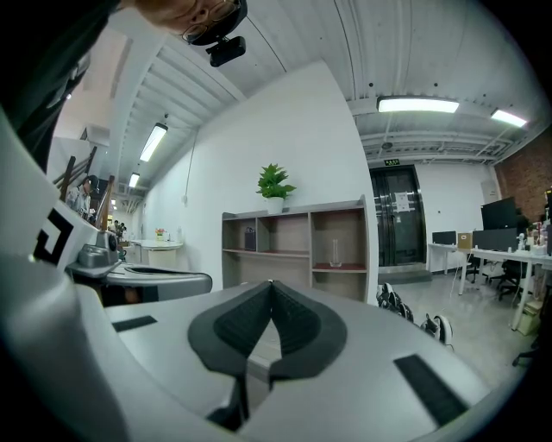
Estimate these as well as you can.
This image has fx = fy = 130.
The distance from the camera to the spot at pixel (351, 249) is 604 mm.
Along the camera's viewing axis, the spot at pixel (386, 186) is 2548 mm out.
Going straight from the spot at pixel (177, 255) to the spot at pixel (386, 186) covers 4380 mm.
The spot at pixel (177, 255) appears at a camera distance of 1522 mm.
